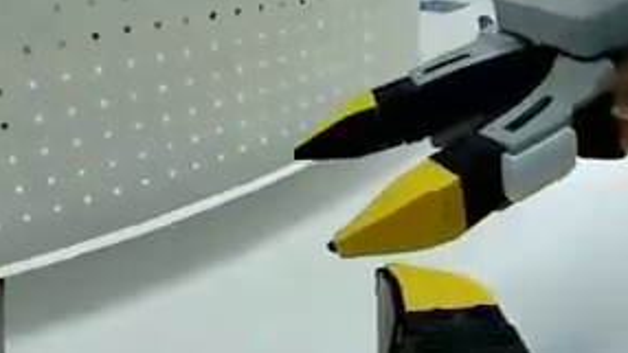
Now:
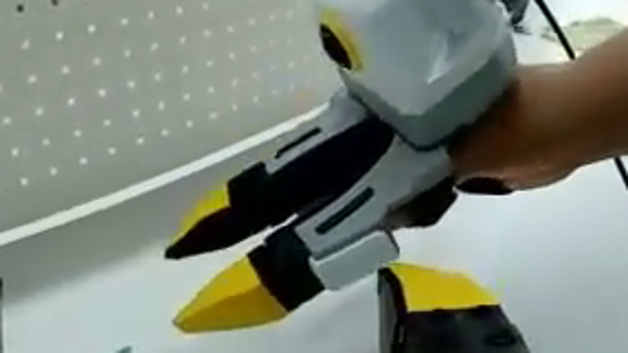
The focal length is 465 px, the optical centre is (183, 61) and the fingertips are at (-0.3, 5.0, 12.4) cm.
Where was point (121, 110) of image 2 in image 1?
[156, 143]
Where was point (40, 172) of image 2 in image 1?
[75, 200]
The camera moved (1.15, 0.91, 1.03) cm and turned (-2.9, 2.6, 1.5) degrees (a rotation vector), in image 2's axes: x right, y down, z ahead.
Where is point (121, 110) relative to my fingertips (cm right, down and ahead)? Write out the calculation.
Match in image 1: (156, 143)
Lens distortion: small
With the camera's turn undone = (156, 143) rotated by (2.9, -2.6, -1.5) degrees = (137, 120)
Shift in x = 137 − 121 = 16 px
Pixels from centre = 137 − 183 = -46 px
Depth = (focal length × move right − pixels from centre × move ahead) / shift = (465 × 1.15 − (-46) × 1.03) / 16 = (534.75 − (-47.38)) / 16 = 582.13 / 16 = 36.4 cm
Right of the camera = (x − centre x) × depth / focal length = (121 − 183) × 36.4 / 465 = -4.9 cm
Down from the camera = (y − centre y) × depth / focal length = (110 − 61) × 36.4 / 465 = 3.8 cm
From the fingertips = (right, down, depth) − fingertips = (-4.9, 3.8, 36.4) − (-0.3, 5.0, 12.4) = (-4.6, -1.2, 24.0) cm
Would the fingertips close on that exact spot? no
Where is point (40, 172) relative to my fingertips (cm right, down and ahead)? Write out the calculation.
Match in image 1: (75, 200)
Lens distortion: too large to triangulate
Depth ≈ 34.1 cm
Right of the camera ≈ -11.0 cm
Down from the camera ≈ 8.6 cm
From the fingertips = (right, down, depth) − fingertips = (-11.0, 8.6, 34.1) − (-0.3, 5.0, 12.4) = (-10.7, 3.6, 21.7) cm
Would the fingertips close on that exact spot? no
